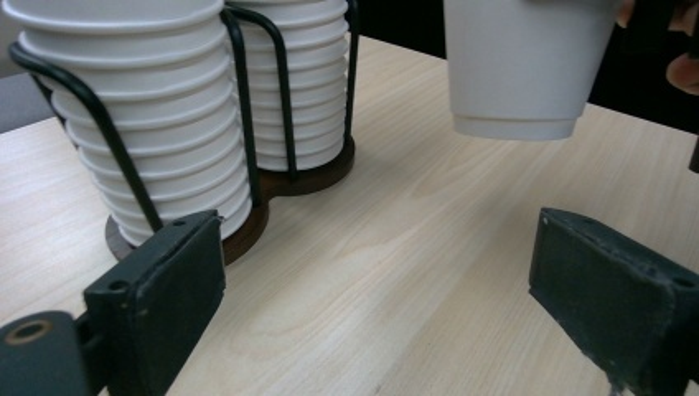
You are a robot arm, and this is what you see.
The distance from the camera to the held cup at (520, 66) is 15.3 centimeters.
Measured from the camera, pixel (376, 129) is 35.2 centimeters away.
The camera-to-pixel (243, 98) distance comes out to 20.3 centimeters.
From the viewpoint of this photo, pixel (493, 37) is 15.4 centimeters away.
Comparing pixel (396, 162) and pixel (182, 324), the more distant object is pixel (396, 162).
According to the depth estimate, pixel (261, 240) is 24.0 centimeters from the camera.
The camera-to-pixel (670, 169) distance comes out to 31.9 centimeters.
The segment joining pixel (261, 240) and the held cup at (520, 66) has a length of 18.0 centimeters.
